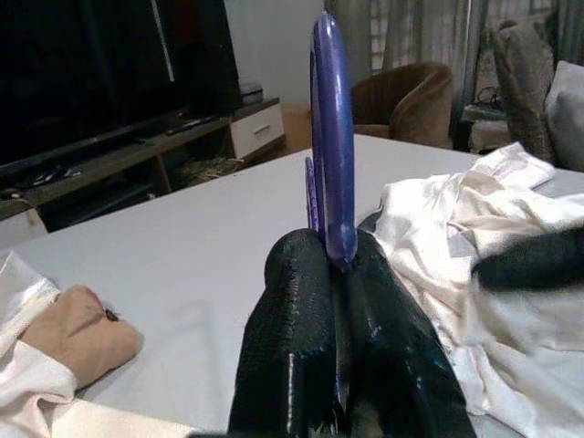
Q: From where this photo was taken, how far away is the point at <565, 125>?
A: Roughly 32.2 inches.
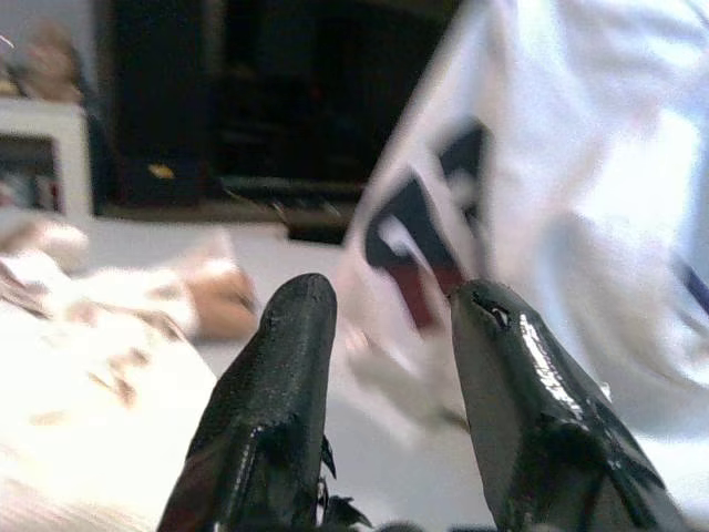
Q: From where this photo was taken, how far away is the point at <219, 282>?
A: Roughly 18.8 inches.
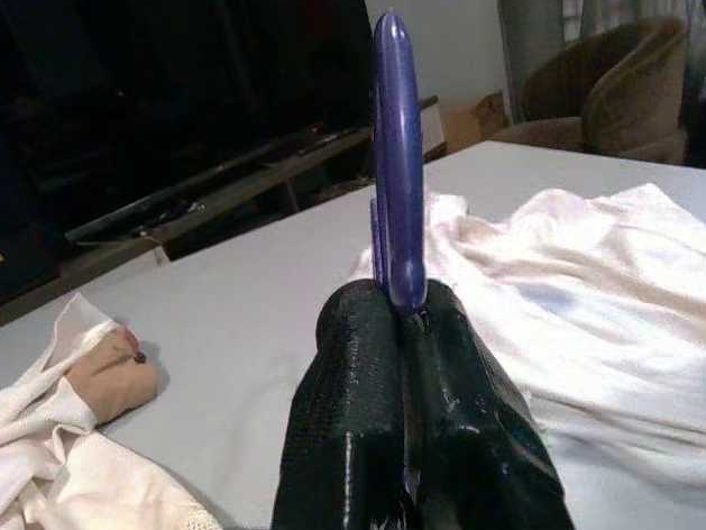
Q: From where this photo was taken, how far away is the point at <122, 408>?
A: Roughly 14.9 inches.
